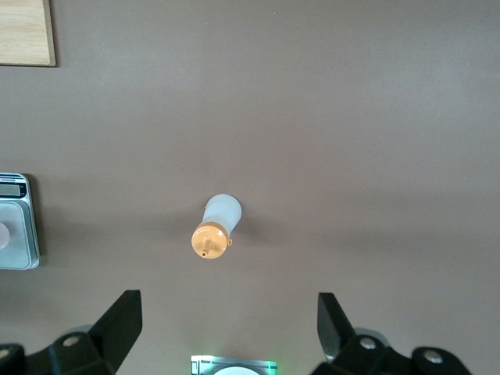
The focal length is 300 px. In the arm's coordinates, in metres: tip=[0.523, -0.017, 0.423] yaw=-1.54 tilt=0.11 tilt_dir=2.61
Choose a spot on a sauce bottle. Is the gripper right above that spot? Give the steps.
Sauce bottle: pixel (216, 227)
Spot straight below the gripper: (257, 173)
Error right in the image ~ -0.055 m
Error up in the image ~ -0.056 m
Image right, in the arm's axes = (cos(yaw), sin(yaw)) = (cos(-1.54), sin(-1.54)) = (0.031, -1.000)
Image up, in the arm's axes = (-sin(yaw), cos(yaw)) = (1.000, 0.031)
Move = error right * image right + error up * image up = -0.055 * (0.031, -1.000) + (-0.056) * (1.000, 0.031) = (-0.058, 0.053) m
Goal = tip + move = (0.523, -0.017) + (-0.058, 0.053) = (0.465, 0.036) m
Distance to move = sqrt((-0.058)**2 + 0.053**2) = 0.079 m
Lined up (within 0.02 m)? 0.079 >= 0.02, so no
